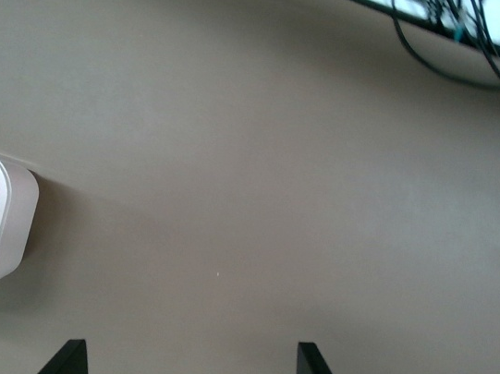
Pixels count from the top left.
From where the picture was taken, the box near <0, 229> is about 473 millimeters away.
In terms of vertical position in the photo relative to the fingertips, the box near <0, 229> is further up.
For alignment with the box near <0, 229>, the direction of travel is left.
